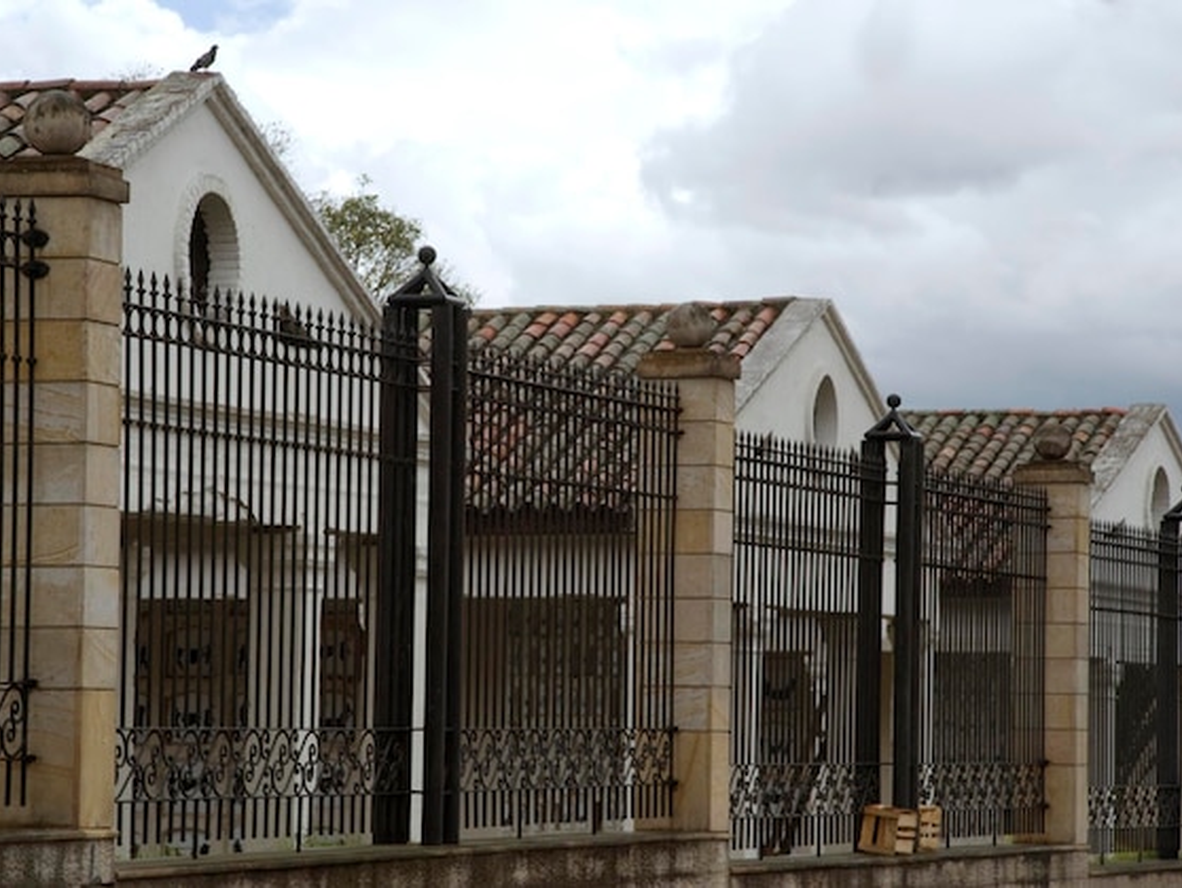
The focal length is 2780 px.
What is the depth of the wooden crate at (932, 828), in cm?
1851.6
